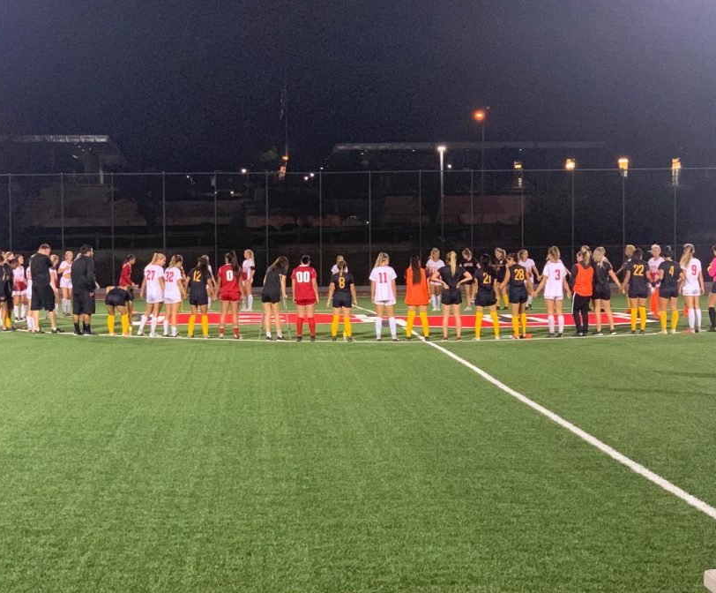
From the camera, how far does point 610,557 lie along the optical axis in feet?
17.5

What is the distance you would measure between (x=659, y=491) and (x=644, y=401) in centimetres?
451

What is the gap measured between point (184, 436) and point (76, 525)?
10.3 ft

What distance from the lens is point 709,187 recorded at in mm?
49377

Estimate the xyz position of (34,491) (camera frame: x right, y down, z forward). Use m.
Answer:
(-2.38, 1.43, 6.94)

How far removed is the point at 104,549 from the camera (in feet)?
18.0

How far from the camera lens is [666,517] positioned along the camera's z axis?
242 inches

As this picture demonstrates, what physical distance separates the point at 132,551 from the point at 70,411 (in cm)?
551

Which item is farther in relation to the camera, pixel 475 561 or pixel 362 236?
pixel 362 236

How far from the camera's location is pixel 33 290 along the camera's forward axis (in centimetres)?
2107

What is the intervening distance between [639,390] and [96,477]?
738 cm

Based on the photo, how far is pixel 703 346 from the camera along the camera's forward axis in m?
17.5

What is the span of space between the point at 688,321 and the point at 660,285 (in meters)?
1.92

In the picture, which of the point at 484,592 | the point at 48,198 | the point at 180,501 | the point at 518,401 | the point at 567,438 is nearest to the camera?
the point at 484,592

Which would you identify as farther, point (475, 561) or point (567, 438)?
point (567, 438)

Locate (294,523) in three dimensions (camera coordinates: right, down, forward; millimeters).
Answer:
(-409, 1452, 6037)

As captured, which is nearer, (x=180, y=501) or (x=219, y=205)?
(x=180, y=501)

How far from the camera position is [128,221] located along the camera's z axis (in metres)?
46.5

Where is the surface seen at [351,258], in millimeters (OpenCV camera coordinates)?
(-320, -1802, 45618)

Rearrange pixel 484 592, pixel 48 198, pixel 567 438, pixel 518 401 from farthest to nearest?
pixel 48 198 > pixel 518 401 > pixel 567 438 > pixel 484 592

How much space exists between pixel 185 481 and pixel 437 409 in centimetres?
419

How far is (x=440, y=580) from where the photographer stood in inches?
195

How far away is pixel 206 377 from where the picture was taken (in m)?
13.7
